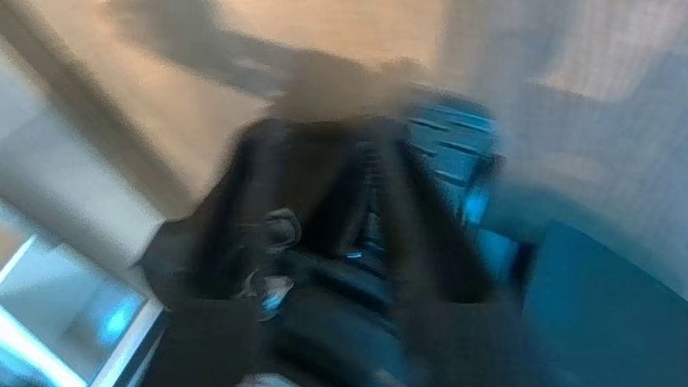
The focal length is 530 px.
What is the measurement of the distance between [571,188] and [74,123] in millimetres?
696

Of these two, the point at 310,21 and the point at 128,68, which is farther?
the point at 128,68

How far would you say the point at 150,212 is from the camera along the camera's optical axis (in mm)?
1000

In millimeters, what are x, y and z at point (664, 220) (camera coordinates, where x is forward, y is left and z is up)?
(424, -238, -19)

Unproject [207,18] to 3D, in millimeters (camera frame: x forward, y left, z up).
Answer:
(471, 128, 164)

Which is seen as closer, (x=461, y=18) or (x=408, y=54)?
(x=461, y=18)

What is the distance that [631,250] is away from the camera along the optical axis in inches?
18.74

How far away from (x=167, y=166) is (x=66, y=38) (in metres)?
0.325

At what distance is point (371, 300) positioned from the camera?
13.13 inches

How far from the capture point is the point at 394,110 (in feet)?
1.519

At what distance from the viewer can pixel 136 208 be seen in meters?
0.958

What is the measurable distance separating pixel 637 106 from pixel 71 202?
800 mm

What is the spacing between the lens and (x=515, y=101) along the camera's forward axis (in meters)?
0.386

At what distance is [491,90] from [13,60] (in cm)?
61.4

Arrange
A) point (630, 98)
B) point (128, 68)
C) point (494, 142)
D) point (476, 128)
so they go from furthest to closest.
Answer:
point (128, 68) → point (494, 142) → point (476, 128) → point (630, 98)

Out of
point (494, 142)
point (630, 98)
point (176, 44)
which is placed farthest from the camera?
point (176, 44)

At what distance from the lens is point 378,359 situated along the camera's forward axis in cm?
31.3

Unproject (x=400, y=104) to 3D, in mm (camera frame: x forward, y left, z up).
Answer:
(452, -47, 76)

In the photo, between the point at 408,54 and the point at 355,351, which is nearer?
the point at 355,351

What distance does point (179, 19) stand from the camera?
49.7 centimetres

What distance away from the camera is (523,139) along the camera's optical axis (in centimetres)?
41.8

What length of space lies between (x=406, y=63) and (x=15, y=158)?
24.22 inches

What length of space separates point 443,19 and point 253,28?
18.3cm
